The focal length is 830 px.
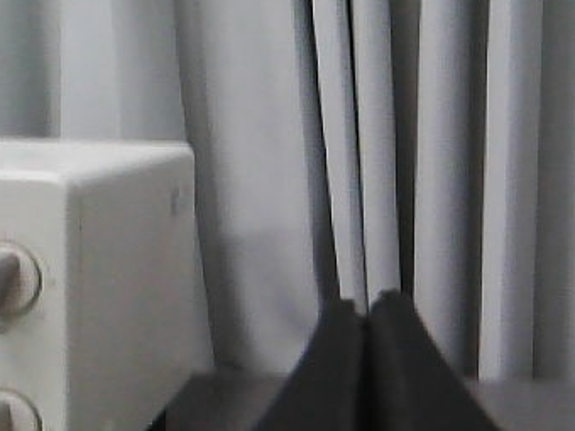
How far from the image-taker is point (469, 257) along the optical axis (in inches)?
28.66

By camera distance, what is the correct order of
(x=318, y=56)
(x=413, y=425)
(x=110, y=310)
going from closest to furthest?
1. (x=413, y=425)
2. (x=110, y=310)
3. (x=318, y=56)

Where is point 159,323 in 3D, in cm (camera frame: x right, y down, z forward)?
(-8.0, 6.7, 54.7)

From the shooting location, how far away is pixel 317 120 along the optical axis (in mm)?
728

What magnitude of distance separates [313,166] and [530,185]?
190mm

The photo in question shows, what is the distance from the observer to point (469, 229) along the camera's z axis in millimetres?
723

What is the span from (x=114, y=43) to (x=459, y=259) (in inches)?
13.71

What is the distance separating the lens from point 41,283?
1.366 ft

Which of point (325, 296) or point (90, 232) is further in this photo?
point (325, 296)

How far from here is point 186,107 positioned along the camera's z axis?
75.7 cm

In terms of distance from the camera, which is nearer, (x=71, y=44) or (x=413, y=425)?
(x=413, y=425)

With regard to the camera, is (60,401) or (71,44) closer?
(60,401)

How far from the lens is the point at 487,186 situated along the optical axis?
0.702 metres

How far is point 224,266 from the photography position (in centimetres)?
76.7

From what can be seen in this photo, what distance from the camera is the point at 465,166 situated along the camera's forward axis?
711mm

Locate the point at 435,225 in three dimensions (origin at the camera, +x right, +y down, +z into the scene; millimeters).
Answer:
(128, 9, 713)

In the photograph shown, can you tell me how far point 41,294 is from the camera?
1.369 feet

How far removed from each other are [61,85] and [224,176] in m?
0.160

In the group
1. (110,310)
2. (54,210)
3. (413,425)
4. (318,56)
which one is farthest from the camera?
(318,56)

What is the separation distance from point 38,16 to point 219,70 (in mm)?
170

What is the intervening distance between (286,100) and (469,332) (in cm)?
26.0

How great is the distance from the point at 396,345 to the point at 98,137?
0.660 m

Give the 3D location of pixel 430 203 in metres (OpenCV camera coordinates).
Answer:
(0.124, -0.010, 0.712)
